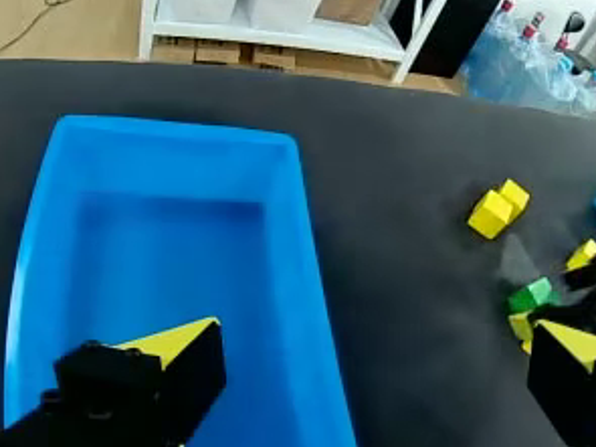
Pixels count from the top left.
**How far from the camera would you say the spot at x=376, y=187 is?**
39.3 centimeters

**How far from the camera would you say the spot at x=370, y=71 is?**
182.8 centimeters

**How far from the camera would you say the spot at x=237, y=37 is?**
151.9 centimeters

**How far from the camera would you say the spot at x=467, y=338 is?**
32.1 centimeters

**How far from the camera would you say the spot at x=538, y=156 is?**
50.5 centimeters

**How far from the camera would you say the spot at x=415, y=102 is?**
49.1 centimeters

